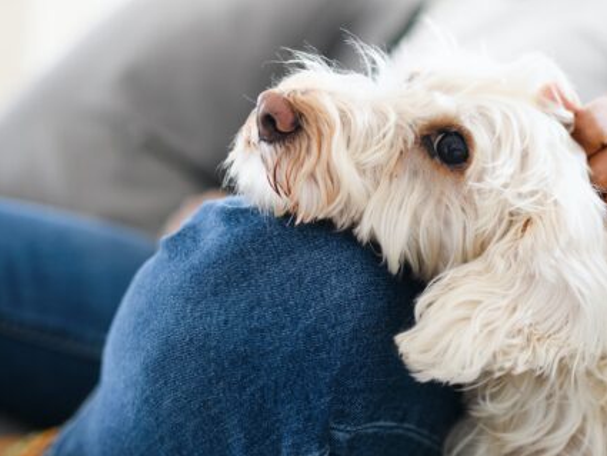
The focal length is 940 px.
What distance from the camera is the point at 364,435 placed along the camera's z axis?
2.47 feet

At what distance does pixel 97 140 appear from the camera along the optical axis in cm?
162

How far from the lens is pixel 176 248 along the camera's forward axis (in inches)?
32.5

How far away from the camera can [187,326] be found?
0.76 meters

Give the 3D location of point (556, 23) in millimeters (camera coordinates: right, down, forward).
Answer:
(347, -280, 1249)

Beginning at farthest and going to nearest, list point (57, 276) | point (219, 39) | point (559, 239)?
1. point (219, 39)
2. point (57, 276)
3. point (559, 239)

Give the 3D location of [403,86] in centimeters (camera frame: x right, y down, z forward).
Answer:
(9, -13, 86)

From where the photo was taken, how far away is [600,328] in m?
0.71

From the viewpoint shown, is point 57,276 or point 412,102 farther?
point 57,276

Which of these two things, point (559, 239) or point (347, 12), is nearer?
point (559, 239)

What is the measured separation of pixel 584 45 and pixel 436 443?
639mm

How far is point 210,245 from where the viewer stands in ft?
2.60

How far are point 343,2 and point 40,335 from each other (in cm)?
83

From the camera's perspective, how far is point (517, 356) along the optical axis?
0.71 m

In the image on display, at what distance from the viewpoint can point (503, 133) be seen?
30.6 inches

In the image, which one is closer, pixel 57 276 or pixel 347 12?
pixel 57 276

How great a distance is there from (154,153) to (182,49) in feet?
0.61

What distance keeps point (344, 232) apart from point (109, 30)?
1085mm

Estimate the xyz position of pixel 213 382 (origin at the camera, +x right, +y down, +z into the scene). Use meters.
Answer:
(-0.07, 0.12, 0.75)

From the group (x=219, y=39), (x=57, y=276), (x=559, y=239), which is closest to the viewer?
(x=559, y=239)

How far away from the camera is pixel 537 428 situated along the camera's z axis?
77cm

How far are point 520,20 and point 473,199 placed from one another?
2.00 ft

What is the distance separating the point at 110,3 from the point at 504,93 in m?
2.96
